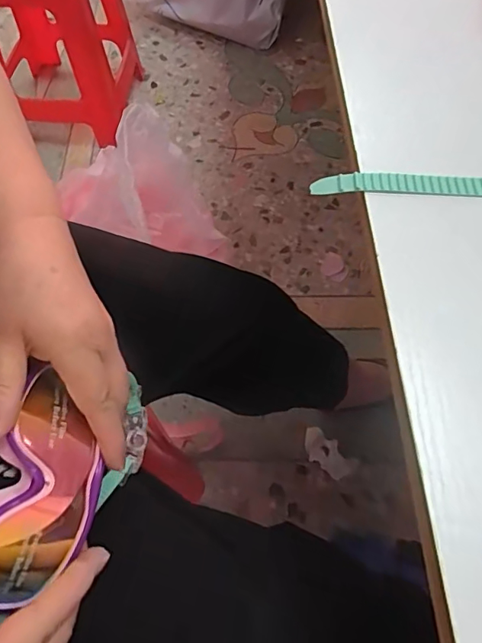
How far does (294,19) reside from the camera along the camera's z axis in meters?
1.397

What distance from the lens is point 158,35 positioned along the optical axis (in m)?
1.447

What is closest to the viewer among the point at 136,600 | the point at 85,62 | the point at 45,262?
the point at 45,262

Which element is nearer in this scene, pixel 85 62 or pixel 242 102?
pixel 85 62

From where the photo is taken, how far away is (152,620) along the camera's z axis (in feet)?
1.251

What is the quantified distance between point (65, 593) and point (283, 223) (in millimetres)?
975

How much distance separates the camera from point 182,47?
1.402m

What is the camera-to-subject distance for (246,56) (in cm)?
141.1

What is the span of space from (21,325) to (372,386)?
2.537 ft

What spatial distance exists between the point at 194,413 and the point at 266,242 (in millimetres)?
427

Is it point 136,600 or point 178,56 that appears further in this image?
point 178,56

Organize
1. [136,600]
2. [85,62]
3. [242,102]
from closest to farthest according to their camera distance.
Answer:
[136,600]
[85,62]
[242,102]

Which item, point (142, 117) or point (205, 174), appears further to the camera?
point (205, 174)

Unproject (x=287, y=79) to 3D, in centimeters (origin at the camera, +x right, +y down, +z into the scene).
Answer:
(14.3, -75.0, 135.5)

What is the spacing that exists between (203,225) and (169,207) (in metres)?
0.104

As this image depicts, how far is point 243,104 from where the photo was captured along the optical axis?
131.7 cm

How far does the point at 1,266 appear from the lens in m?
0.261

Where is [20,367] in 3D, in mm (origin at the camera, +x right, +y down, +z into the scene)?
(-124, 23, 263)

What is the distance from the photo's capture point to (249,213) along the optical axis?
1159mm

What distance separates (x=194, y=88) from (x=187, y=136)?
0.219m

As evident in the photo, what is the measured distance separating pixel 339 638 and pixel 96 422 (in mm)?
229

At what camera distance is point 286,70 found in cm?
137.0

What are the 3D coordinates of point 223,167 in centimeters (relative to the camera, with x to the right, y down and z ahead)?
(-4.9, -42.6, 123.0)
